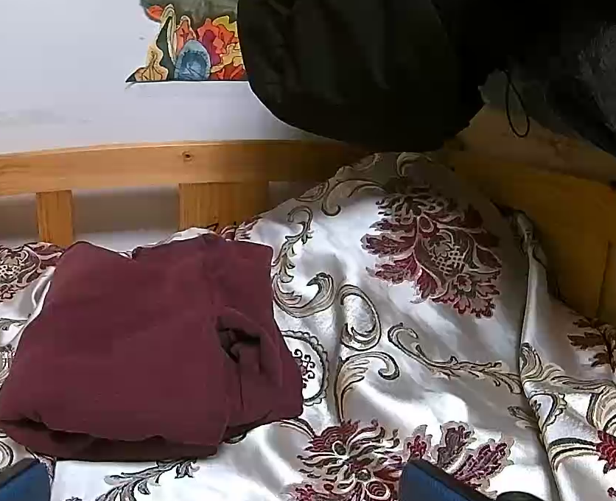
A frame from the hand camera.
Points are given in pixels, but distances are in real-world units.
Say how far the spot at x=572, y=88 is from the spot at x=226, y=130.

49.2 cm.

Given the spot at x=226, y=130 and the spot at x=613, y=198, return the one farther from the camera.

The spot at x=226, y=130.

Please report the distance between the lens and the spot at x=588, y=93.

40.4 cm.

camera to the spot at x=504, y=188 distance pls

63.5 cm.

Depth estimate for the spot at x=66, y=68, please.

69.6 cm.

Judge whether the spot at x=572, y=88 lies more than 100 cm away from the camera. Yes or no?

No.

